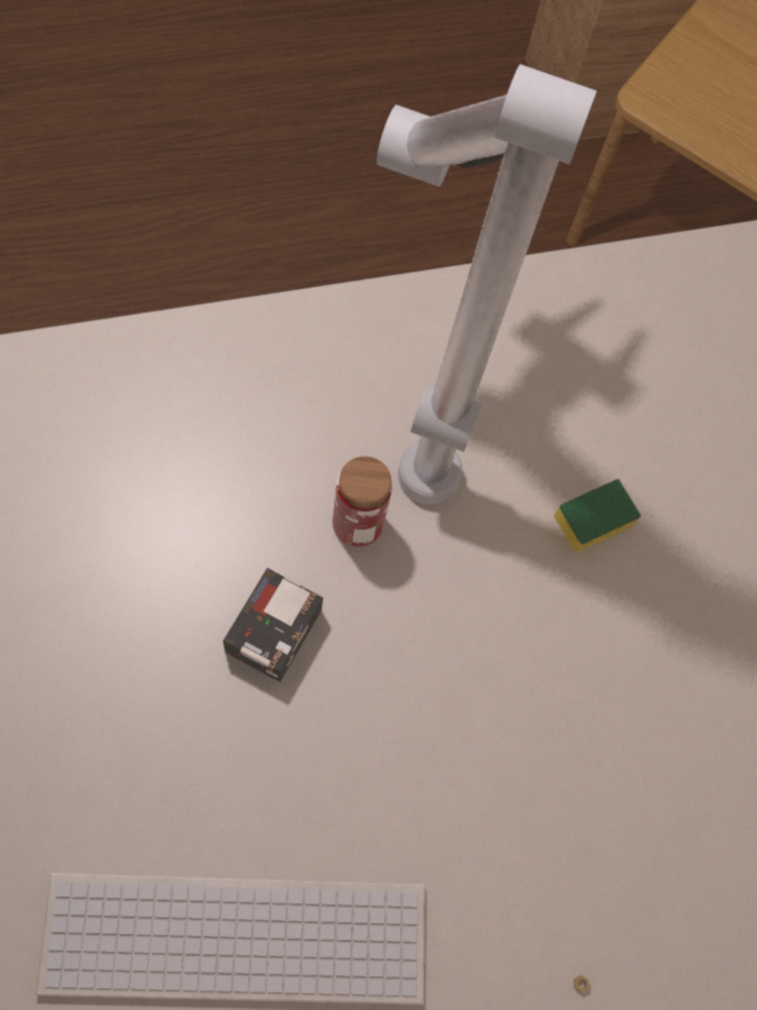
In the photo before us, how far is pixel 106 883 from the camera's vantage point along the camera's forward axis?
130.9 cm

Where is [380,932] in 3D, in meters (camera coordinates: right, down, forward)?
(0.003, 0.493, 1.310)

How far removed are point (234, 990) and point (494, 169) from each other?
1.987 m

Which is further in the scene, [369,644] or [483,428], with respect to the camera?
[483,428]

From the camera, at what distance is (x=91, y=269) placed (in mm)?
2491

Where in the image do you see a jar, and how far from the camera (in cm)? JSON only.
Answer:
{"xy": [362, 501], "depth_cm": 136.2}

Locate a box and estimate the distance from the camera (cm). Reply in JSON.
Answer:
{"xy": [273, 624], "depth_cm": 139.3}

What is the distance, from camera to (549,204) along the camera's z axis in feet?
8.707

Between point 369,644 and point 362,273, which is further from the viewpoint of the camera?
point 362,273

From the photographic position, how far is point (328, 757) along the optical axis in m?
1.396

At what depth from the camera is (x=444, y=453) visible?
1.415 metres

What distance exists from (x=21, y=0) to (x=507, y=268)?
2152 millimetres

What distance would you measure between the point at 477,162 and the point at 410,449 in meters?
0.416

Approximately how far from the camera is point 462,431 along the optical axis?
1.345 meters

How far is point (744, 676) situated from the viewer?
4.846 feet

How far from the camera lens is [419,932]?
1.316 m

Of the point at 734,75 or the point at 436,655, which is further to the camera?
the point at 734,75

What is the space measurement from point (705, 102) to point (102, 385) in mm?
1356

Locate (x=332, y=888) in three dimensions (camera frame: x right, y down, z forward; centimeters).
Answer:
(-5.4, 44.7, 132.7)
